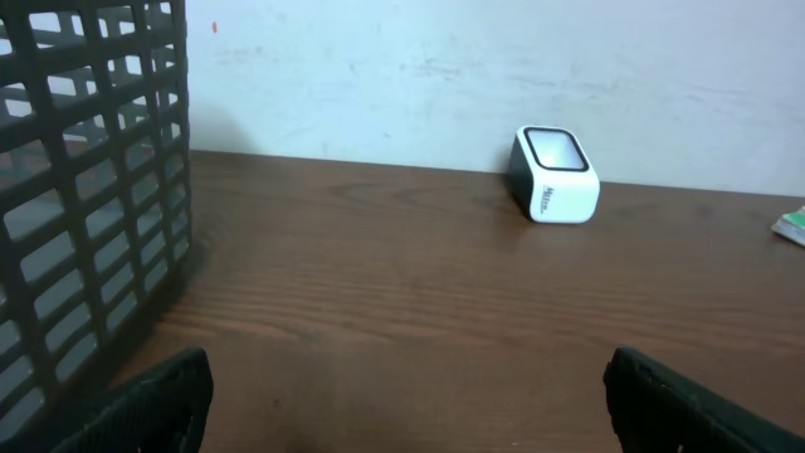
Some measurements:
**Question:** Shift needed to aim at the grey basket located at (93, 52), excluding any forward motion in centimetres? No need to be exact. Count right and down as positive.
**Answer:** (-14, -6)

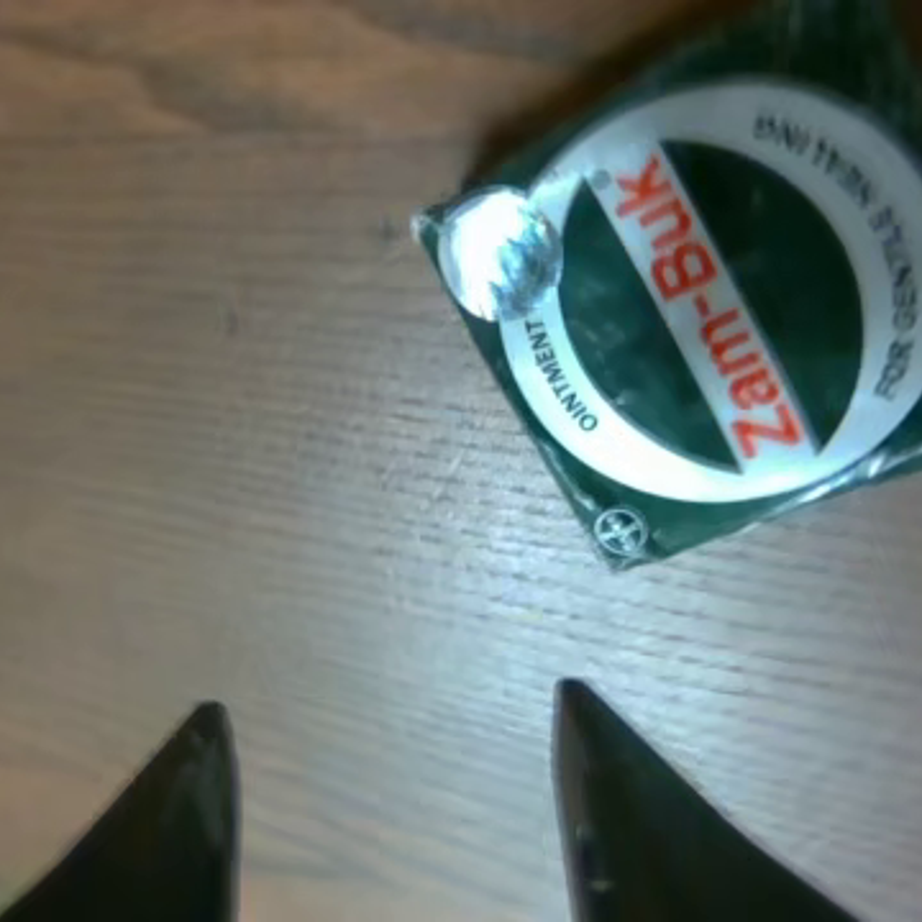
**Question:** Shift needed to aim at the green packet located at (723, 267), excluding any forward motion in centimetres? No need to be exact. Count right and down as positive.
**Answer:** (4, -5)

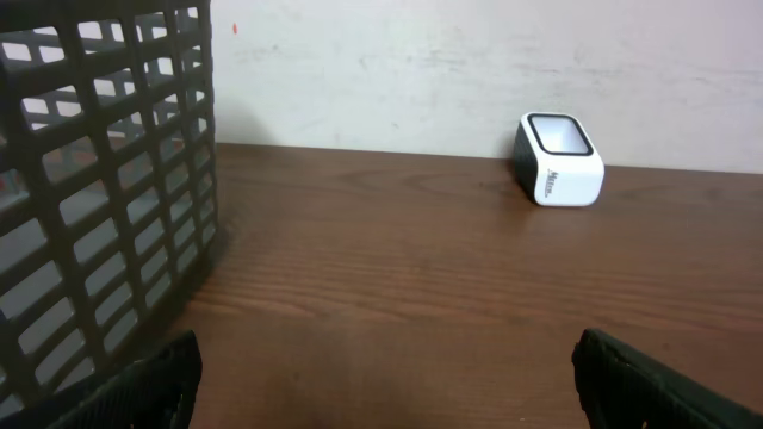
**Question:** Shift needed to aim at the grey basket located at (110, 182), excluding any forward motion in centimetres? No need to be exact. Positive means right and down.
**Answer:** (-14, 0)

